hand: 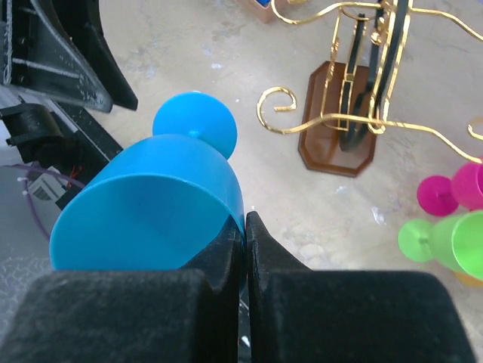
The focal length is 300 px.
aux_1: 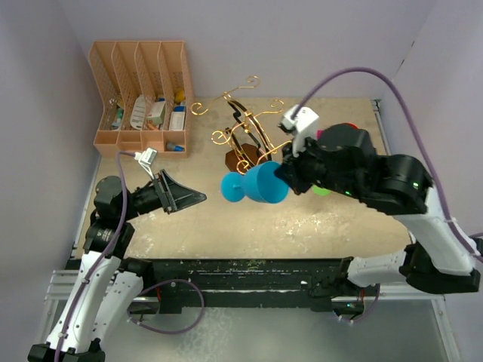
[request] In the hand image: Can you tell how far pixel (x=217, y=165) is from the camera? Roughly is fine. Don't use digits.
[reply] thirteen centimetres
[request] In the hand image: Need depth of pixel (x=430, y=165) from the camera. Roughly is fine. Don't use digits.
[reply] fifty-four centimetres
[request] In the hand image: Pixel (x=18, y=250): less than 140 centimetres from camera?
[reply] yes
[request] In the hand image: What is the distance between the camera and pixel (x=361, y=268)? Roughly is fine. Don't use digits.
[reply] fifty-two centimetres
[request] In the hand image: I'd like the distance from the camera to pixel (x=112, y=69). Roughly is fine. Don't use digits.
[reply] twenty-nine centimetres
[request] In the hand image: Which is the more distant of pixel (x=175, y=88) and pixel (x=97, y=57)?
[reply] pixel (x=175, y=88)
